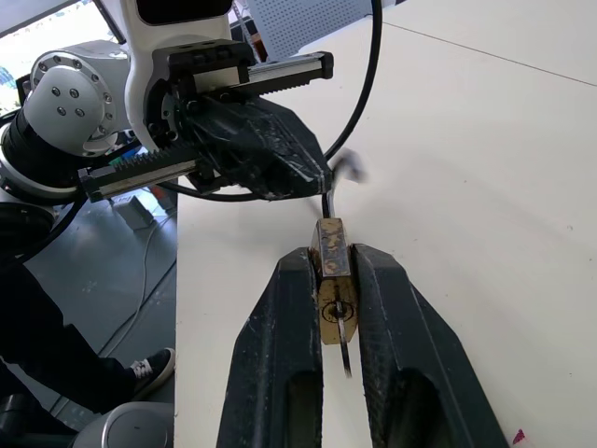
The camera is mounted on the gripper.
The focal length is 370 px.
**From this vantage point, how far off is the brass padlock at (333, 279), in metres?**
approx. 0.086 metres

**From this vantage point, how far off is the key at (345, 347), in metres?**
approx. 0.087 metres

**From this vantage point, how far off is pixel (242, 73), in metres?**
approx. 0.156 metres

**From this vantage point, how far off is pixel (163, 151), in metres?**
approx. 0.156 metres

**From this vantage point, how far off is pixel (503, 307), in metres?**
approx. 0.174 metres

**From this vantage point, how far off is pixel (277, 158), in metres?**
approx. 0.106 metres

